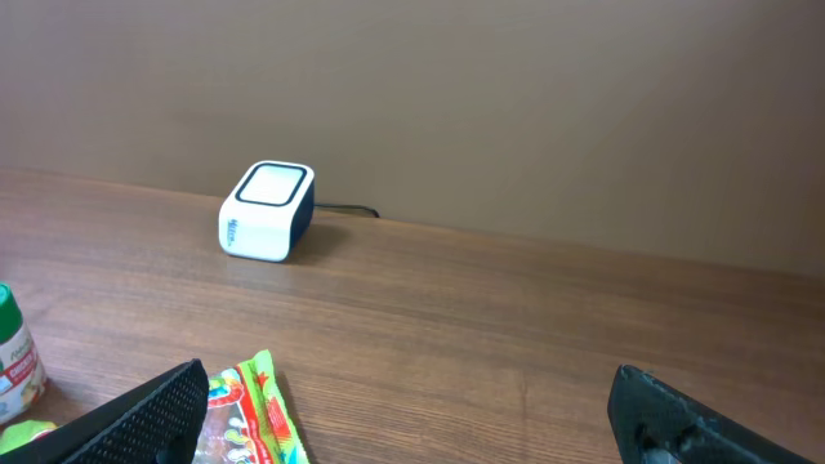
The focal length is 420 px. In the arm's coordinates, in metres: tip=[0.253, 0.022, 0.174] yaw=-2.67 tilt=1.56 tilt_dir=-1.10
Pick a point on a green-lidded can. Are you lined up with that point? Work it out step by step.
Green-lidded can: pixel (23, 382)
Going straight down, the gripper lands: below the picture
Error right in the picture ≈ -0.252 m
Error up in the picture ≈ 0.143 m
Picture right, in the arm's axes = (cos(yaw), sin(yaw)) = (cos(-2.67), sin(-2.67)) = (-0.891, -0.454)
Picture up, in the arm's axes = (-sin(yaw), cos(yaw)) = (0.454, -0.891)
Move = error right · picture right + error up · picture up = -0.252 · (-0.891, -0.454) + 0.143 · (0.454, -0.891) = (0.289, -0.013) m
New position = tip + move = (0.253, 0.022) + (0.289, -0.013) = (0.542, 0.009) m
Length of the move = √(0.289² + (-0.013)²) = 0.289 m
Lined up (within 0.02 m)? 0.289 ≥ 0.02, so no
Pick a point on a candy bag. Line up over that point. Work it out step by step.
Candy bag: pixel (248, 432)
Going straight down, the gripper lands: below the picture
Error right in the picture ≈ -0.085 m
Error up in the picture ≈ 0.108 m
Picture right, in the arm's axes = (cos(yaw), sin(yaw)) = (cos(-2.67), sin(-2.67)) = (-0.891, -0.454)
Picture up, in the arm's axes = (-sin(yaw), cos(yaw)) = (0.454, -0.891)
Move = error right · picture right + error up · picture up = -0.085 · (-0.891, -0.454) + 0.108 · (0.454, -0.891) = (0.125, -0.058) m
New position = tip + move = (0.253, 0.022) + (0.125, -0.058) = (0.378, -0.036) m
Length of the move = √(0.125² + (-0.058)²) = 0.138 m
Lined up to begin with (within 0.02 m)? 0.138 ≥ 0.02, so no
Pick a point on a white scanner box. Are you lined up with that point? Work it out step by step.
White scanner box: pixel (264, 217)
Going straight down, the gripper lands: below the picture
Error right in the picture ≈ -0.156 m
Error up in the picture ≈ 0.374 m
Picture right, in the arm's axes = (cos(yaw), sin(yaw)) = (cos(-2.67), sin(-2.67)) = (-0.891, -0.454)
Picture up, in the arm's axes = (-sin(yaw), cos(yaw)) = (0.454, -0.891)
Move = error right · picture right + error up · picture up = -0.156 · (-0.891, -0.454) + 0.374 · (0.454, -0.891) = (0.309, -0.262) m
New position = tip + move = (0.253, 0.022) + (0.309, -0.262) = (0.562, -0.240) m
Length of the move = √(0.309² + (-0.262)²) = 0.405 m
Lined up (within 0.02 m)? 0.405 ≥ 0.02, so no
